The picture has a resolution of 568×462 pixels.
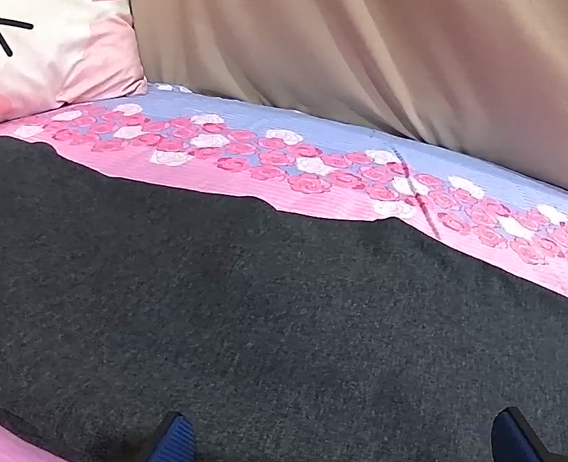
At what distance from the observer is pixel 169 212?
0.818ft

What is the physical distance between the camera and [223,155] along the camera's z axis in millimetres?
385

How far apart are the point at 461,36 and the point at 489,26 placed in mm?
32

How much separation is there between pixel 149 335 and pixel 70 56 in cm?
43.3

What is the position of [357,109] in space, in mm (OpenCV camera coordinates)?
(85, -150, 499)

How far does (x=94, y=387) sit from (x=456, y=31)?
1.401ft

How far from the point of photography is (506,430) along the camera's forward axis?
0.088m

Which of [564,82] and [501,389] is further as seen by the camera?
[564,82]

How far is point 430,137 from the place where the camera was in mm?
491

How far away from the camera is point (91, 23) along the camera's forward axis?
45.3 centimetres

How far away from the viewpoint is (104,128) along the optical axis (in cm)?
42.2

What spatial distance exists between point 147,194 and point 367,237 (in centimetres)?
14.2

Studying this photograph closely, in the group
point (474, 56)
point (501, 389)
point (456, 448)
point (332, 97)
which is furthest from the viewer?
point (332, 97)

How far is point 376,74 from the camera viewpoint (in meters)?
0.456

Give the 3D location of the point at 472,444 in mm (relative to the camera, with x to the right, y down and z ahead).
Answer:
(80, 90, 151)

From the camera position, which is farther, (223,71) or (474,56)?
(223,71)

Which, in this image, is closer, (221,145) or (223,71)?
(221,145)

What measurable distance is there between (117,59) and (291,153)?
296 mm

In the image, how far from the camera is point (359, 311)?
0.209 meters

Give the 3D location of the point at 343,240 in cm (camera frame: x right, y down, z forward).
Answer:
(3.6, 0.6, 25.7)

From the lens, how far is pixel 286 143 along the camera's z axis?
0.427 metres

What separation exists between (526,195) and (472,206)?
10.4 centimetres

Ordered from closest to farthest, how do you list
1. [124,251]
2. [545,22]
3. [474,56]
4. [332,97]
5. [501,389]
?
[501,389]
[124,251]
[545,22]
[474,56]
[332,97]
